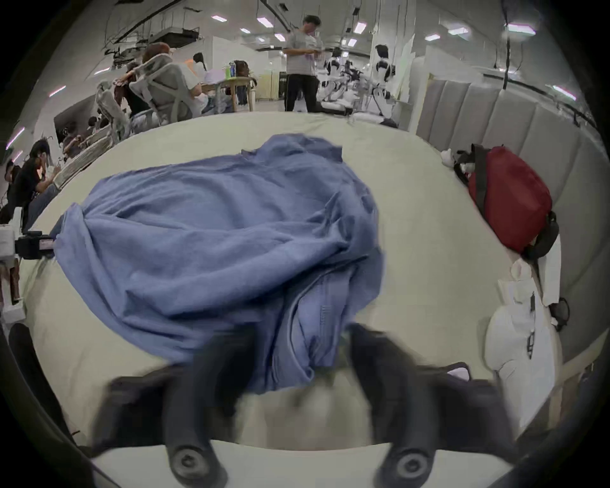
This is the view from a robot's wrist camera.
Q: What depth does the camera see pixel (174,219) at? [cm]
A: 15.9 cm from the camera.
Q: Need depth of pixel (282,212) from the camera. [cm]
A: 17.0 cm from the camera.
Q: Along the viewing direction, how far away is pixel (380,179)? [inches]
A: Estimated at 11.1 in.
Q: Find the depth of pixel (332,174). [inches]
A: Roughly 8.3 in from the viewpoint.
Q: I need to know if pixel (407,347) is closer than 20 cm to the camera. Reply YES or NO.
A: YES
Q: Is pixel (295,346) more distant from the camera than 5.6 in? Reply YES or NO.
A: NO
